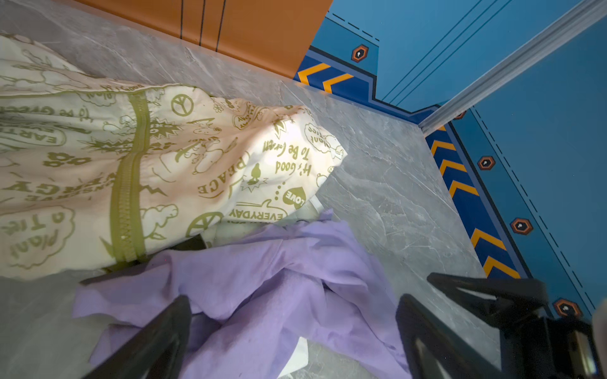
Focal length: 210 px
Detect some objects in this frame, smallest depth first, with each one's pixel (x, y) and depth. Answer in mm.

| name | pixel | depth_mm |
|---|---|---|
| cream printed fabric | [95, 172] | 183 |
| purple cloth | [254, 296] | 202 |

